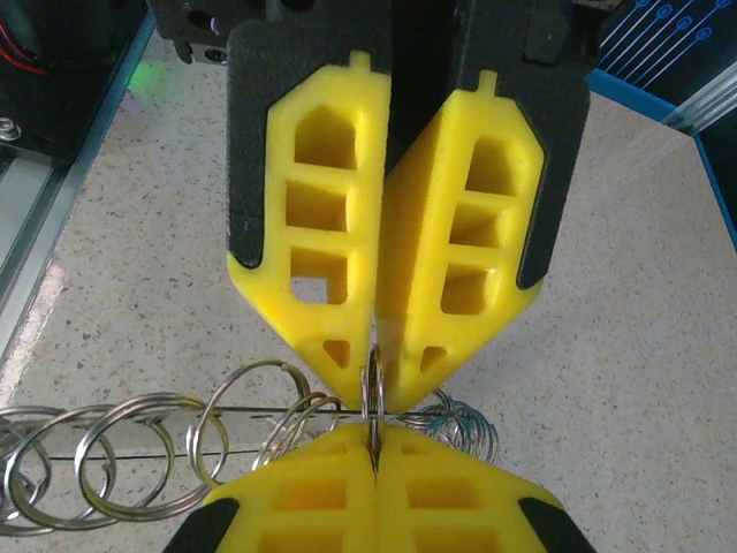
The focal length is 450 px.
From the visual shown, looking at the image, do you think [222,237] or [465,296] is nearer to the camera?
[465,296]

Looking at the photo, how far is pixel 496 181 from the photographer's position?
85 millimetres

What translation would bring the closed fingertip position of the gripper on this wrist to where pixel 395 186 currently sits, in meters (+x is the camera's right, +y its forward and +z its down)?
(0.004, 0.006, -0.055)

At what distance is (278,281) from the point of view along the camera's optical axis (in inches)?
3.06

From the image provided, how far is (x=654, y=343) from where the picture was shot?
43.8cm

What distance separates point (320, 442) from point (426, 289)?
0.034 metres

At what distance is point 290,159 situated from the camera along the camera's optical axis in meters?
0.073

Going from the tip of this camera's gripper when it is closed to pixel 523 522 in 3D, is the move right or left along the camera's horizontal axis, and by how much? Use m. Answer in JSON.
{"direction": "right", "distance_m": 0.018}

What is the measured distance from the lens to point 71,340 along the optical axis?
0.820ft

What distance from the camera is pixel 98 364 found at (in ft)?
0.819

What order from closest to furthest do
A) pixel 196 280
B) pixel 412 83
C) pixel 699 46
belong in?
pixel 412 83 < pixel 196 280 < pixel 699 46

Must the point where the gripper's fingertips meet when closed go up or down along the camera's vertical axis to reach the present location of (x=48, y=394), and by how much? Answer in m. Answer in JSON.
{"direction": "down", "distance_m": 0.025}

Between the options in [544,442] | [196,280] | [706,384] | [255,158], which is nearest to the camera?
[255,158]

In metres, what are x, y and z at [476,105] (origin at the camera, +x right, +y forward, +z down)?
(0.018, 0.077, -0.030)

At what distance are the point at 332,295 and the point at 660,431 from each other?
0.420 m

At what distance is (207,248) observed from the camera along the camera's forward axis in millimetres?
303

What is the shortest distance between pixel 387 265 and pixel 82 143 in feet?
0.967

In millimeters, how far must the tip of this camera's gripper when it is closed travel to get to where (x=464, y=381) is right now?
256

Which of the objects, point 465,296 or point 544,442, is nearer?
point 465,296

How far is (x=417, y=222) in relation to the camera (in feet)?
0.275

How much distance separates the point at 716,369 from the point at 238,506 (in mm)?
549

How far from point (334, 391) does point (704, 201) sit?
69.8cm

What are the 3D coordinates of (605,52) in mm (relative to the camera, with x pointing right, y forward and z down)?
(337, 641, -329)

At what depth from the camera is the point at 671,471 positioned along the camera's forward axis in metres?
0.377

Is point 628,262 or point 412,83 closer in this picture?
point 412,83

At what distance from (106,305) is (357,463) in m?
0.246

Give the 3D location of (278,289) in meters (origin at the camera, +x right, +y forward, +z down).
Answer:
(-0.016, 0.078, 0.001)
